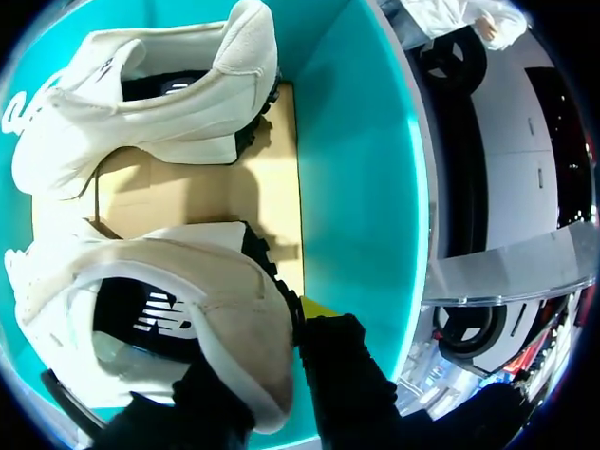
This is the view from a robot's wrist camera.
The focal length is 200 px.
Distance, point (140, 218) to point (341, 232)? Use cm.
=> around 17.4 cm
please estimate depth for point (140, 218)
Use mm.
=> around 140 mm
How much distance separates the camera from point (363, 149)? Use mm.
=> around 107 mm
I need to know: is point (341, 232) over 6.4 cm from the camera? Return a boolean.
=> true
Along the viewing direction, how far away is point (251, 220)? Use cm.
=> around 18.2 cm
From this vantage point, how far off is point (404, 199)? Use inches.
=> around 3.3 in
